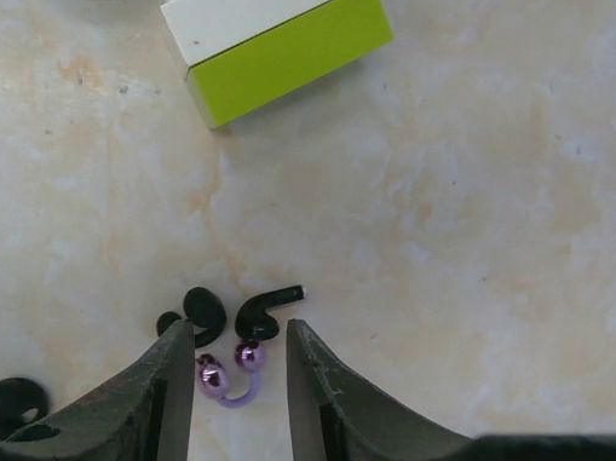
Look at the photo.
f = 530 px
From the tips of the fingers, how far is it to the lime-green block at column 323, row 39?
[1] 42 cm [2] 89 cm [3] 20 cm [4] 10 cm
4
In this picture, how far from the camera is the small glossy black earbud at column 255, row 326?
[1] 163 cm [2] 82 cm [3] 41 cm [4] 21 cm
4
